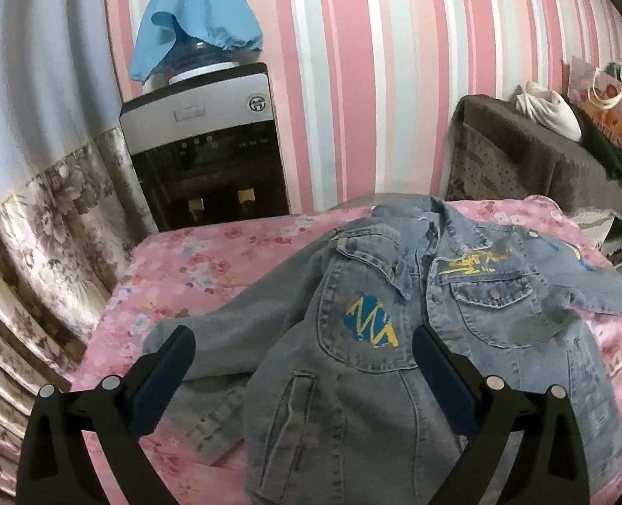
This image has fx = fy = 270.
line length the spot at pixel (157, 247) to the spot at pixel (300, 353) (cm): 41.8
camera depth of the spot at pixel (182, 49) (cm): 44.0
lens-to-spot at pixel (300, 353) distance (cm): 18.9
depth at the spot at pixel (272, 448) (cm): 15.4
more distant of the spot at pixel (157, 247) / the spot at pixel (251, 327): spot at pixel (157, 247)
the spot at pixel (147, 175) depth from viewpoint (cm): 51.7
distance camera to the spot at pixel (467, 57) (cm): 63.3
